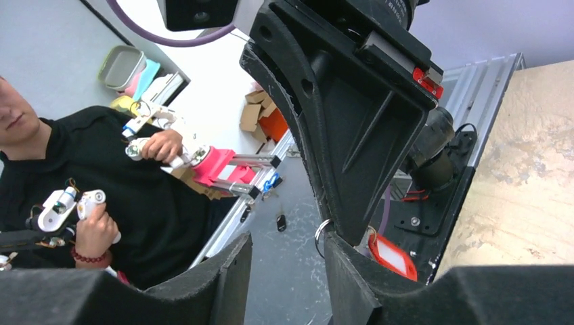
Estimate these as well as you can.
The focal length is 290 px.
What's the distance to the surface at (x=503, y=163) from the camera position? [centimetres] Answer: 42.7 centimetres.
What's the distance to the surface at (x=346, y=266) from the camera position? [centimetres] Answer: 9.0 centimetres.
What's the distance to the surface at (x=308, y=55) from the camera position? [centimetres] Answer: 14.8 centimetres.
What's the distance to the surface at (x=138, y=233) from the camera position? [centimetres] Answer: 90.6 centimetres.
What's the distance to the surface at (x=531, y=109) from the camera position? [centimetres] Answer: 45.5 centimetres.
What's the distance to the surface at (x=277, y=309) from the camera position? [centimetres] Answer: 50.7 centimetres.
